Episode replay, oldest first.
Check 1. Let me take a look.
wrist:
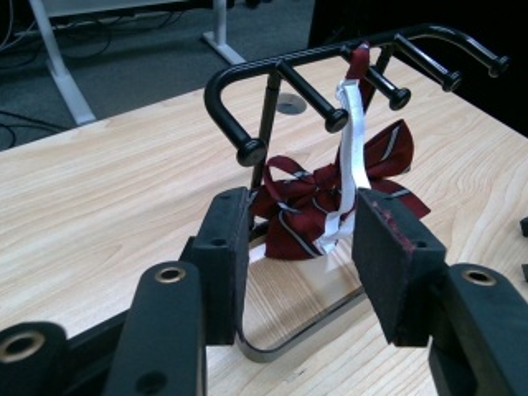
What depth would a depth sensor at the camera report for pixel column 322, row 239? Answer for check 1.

0.245 m

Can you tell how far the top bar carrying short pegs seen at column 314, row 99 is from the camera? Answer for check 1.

0.170 m

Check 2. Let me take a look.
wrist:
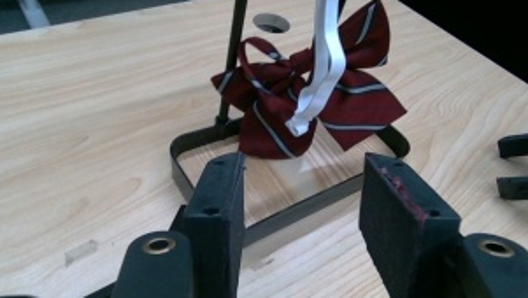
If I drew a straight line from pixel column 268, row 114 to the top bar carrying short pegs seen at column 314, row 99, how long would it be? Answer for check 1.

0.047 m

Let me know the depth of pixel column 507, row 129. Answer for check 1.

0.505 m

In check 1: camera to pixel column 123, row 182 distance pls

0.368 m

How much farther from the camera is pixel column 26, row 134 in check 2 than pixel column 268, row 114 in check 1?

0.105 m

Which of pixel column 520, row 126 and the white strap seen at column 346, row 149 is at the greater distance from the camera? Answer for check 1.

pixel column 520, row 126

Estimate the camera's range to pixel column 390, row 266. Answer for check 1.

0.080 m

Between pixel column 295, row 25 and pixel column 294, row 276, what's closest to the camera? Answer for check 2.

pixel column 294, row 276

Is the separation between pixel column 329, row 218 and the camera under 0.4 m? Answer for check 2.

yes

